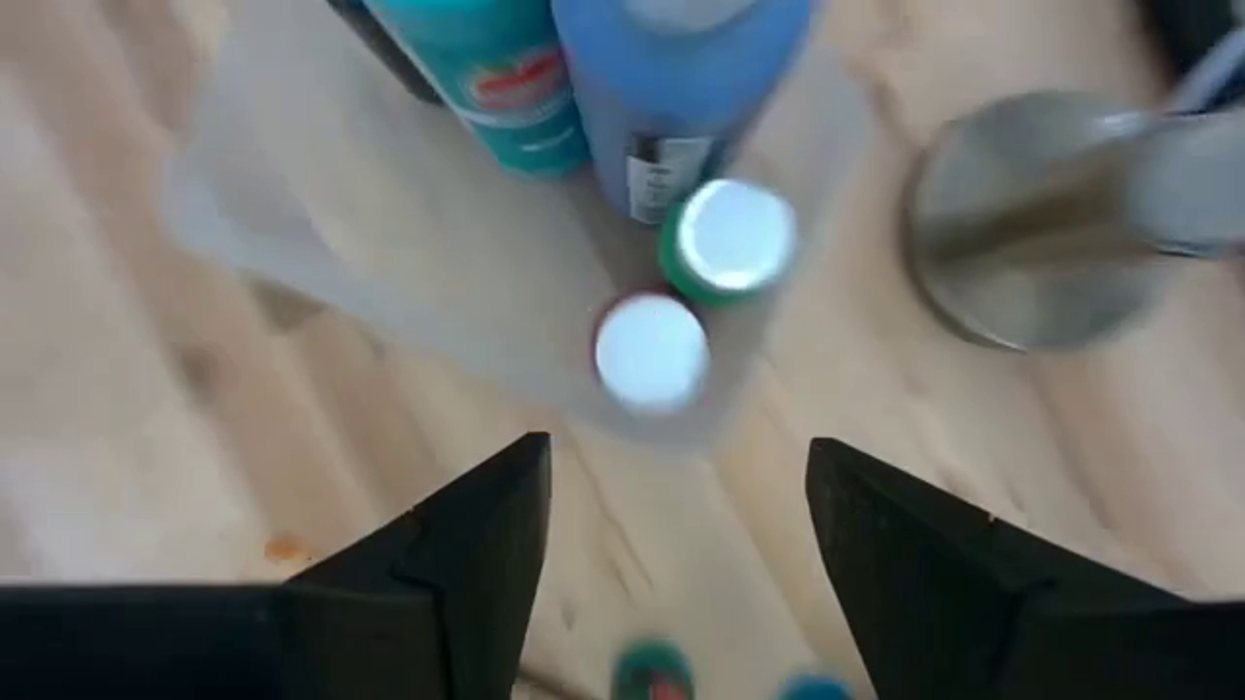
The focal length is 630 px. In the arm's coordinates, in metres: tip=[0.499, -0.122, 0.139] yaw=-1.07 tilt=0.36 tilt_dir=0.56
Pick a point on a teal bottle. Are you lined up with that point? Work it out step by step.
Teal bottle: at (487, 70)
Going straight down, the gripper lands at: (660, 401)
Gap right in the image ≈ -0.042 m
Gap up in the image ≈ 0.082 m
Image right, in the arm's axes = (cos(yaw), sin(yaw)) = (cos(-1.07), sin(-1.07)) = (0.480, -0.877)
Image up, in the arm's axes = (-sin(yaw), cos(yaw)) = (0.877, 0.480)
Move = gap right * image right + gap up * image up = -0.042 * (0.480, -0.877) + 0.082 * (0.877, 0.480) = (0.052, 0.076) m
Target = tip + move = (0.499, -0.122) + (0.052, 0.076) = (0.551, -0.046) m
Distance to move = sqrt(0.052^2 + 0.076^2) = 0.092 m
Lined up (within 0.02 m)? 0.092 >= 0.02, so no
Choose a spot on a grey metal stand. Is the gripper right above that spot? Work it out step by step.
Grey metal stand: at (1030, 214)
Going straight down, the gripper lands at: (660, 401)
Gap right in the image ≈ 0.121 m
Gap up in the image ≈ 0.065 m
Image right, in the arm's axes = (cos(yaw), sin(yaw)) = (cos(-1.07), sin(-1.07)) = (0.480, -0.877)
Image up, in the arm's axes = (-sin(yaw), cos(yaw)) = (0.877, 0.480)
Move = gap right * image right + gap up * image up = 0.121 * (0.480, -0.877) + 0.065 * (0.877, 0.480) = (0.115, -0.075) m
Target = tip + move = (0.499, -0.122) + (0.115, -0.075) = (0.614, -0.197) m
Distance to move = sqrt(0.115^2 + (-0.075)^2) = 0.137 m
Lined up (within 0.02 m)? 0.137 >= 0.02, so no
